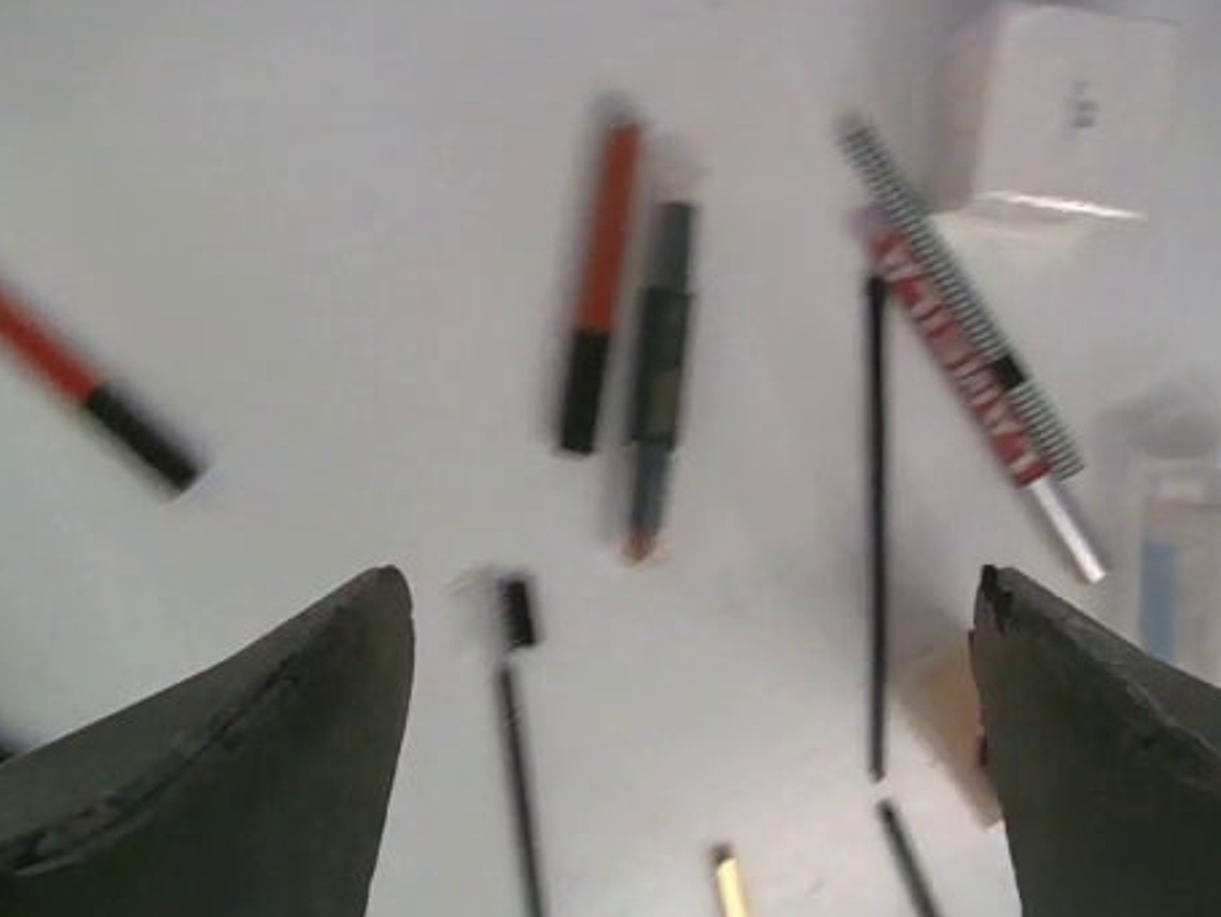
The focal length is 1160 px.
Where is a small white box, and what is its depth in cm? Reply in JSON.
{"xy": [1055, 90], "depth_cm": 32.5}
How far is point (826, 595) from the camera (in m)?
0.380
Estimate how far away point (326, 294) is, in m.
0.358
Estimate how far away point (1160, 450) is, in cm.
38.5
